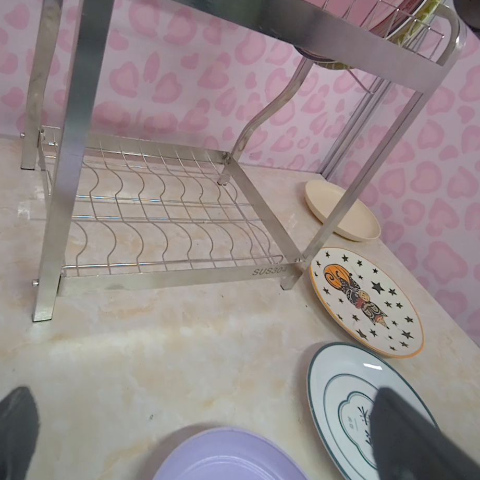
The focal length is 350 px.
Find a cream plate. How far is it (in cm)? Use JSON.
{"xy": [360, 226], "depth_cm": 83.6}
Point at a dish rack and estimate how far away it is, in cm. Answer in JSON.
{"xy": [158, 215], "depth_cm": 59.8}
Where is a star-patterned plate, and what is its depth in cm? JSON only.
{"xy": [360, 293], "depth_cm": 64.1}
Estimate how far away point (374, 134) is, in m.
0.941
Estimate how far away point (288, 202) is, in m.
0.819
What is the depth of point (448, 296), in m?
0.780
